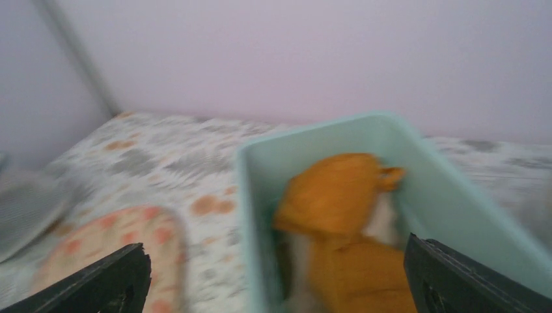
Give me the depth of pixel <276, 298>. 29.8 centimetres
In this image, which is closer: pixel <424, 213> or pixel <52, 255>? pixel <424, 213>
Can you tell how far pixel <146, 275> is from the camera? 9.5 centimetres
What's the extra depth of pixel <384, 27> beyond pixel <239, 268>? 6.3 centimetres
